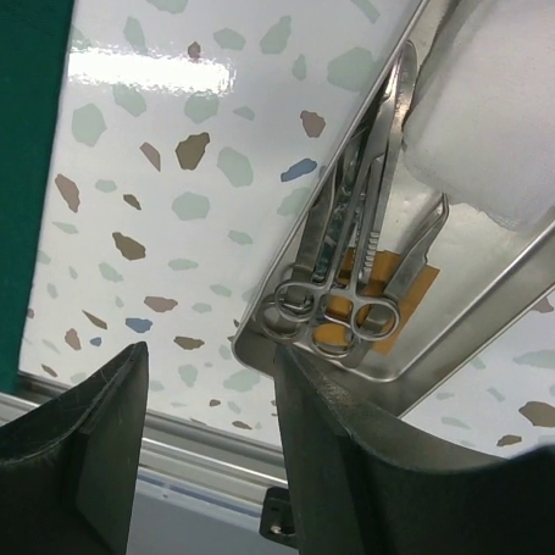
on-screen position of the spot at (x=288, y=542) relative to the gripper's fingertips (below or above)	below
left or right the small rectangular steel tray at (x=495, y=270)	right
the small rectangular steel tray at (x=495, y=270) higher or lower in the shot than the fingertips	higher
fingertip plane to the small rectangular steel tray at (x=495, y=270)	0.05 m
